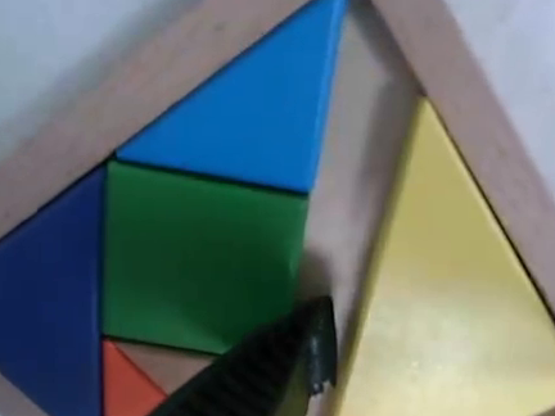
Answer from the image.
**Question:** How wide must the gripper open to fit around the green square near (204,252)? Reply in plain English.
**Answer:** The real width of the green square near (204,252) is roughly 3.6 centimetres.

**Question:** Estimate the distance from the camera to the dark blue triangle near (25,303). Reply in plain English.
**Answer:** The estimated depth of the dark blue triangle near (25,303) from the camera is 11.4 centimetres.

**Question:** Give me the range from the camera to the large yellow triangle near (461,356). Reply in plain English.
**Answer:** The z-distance from the camera to the large yellow triangle near (461,356) is 11.9 centimetres.

